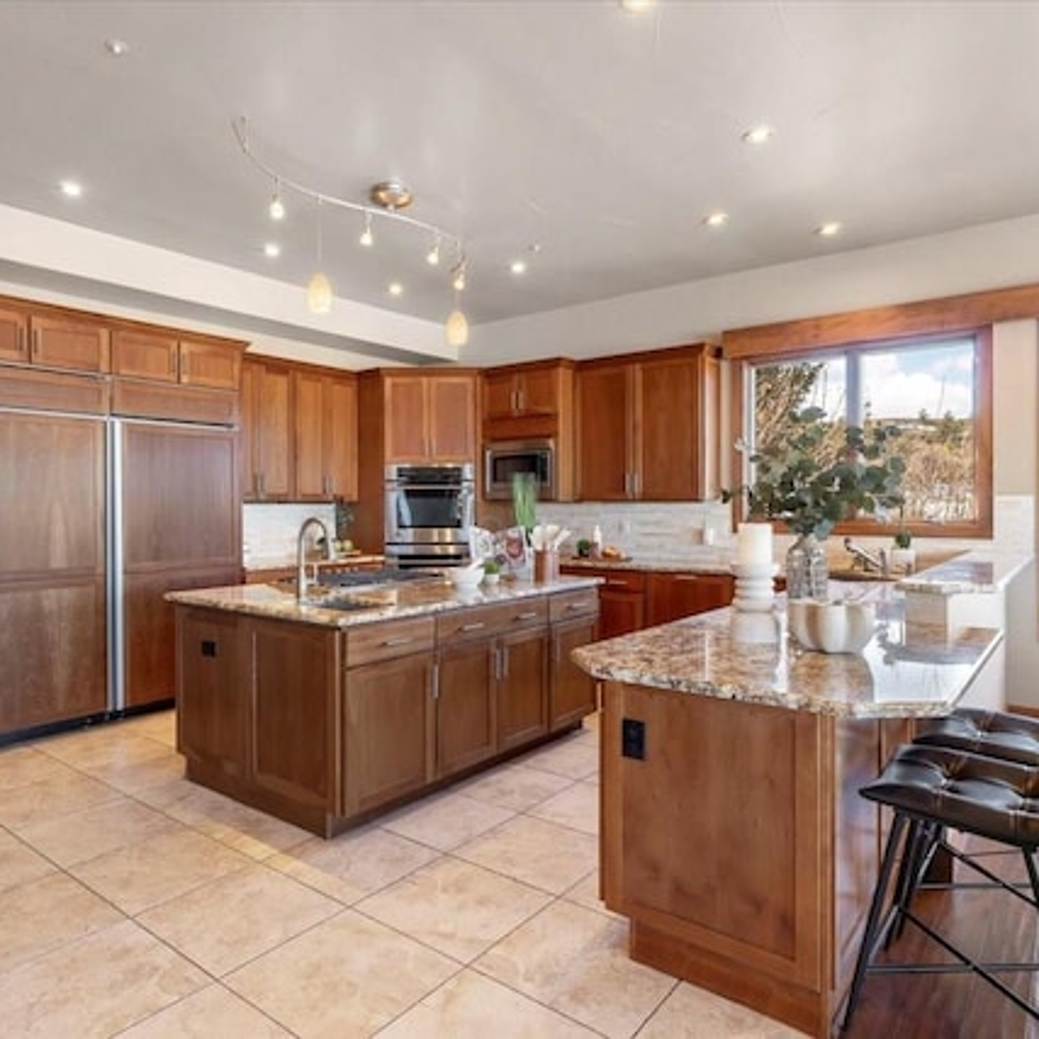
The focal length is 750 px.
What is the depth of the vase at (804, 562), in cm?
238.3
